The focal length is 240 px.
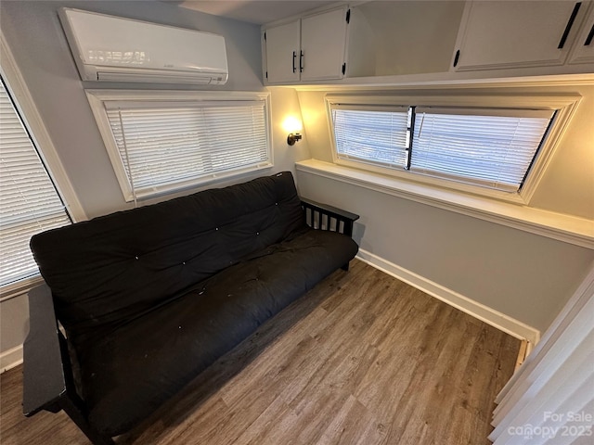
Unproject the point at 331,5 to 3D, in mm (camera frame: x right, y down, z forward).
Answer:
(223, -1394, 1552)

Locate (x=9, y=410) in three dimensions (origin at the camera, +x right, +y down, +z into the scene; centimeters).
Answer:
(-162, 106, 136)

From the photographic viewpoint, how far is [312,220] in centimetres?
251

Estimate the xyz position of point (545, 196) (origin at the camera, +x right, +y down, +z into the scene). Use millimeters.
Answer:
(1593, -170, 1555)

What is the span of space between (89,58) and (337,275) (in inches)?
90.4

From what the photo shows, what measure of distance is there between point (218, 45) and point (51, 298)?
5.98 feet

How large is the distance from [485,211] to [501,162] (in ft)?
1.16

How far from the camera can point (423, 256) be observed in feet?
6.93

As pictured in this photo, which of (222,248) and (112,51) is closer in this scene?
(112,51)

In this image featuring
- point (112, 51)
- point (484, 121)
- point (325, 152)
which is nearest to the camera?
point (112, 51)

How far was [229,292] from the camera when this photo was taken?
1.58 meters

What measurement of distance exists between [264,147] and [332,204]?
93cm

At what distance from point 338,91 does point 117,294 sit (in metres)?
2.24

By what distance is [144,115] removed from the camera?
1.62 m

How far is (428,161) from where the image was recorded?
6.55 ft

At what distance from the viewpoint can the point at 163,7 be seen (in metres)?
1.50

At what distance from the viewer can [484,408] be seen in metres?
1.36

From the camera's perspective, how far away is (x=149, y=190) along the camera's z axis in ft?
5.83

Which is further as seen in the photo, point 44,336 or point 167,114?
point 167,114

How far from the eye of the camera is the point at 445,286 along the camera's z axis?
2057mm

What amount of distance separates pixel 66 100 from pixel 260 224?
1.41m

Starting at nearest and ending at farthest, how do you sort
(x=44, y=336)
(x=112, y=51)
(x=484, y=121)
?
(x=44, y=336) → (x=112, y=51) → (x=484, y=121)

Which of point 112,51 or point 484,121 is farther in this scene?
point 484,121
